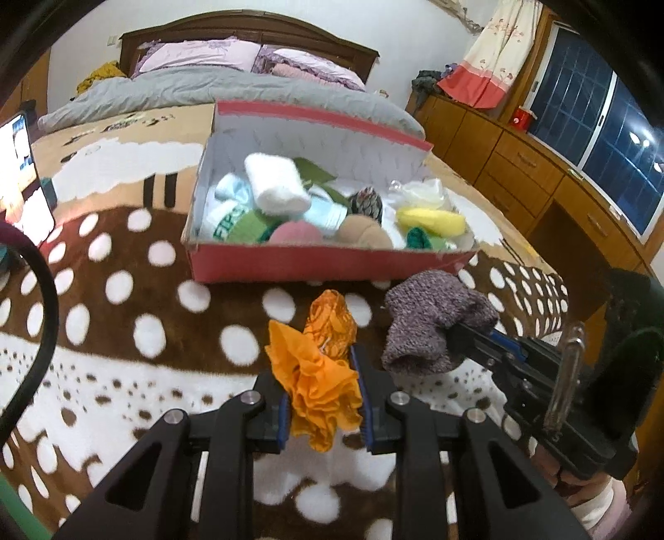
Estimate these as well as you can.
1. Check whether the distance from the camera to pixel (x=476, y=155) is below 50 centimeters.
no
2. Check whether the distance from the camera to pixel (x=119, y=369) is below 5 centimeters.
no
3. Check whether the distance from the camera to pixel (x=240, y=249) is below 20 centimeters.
yes
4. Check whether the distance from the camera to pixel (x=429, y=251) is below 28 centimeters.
yes
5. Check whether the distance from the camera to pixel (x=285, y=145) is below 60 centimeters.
yes
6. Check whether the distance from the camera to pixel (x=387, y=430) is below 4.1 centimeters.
no
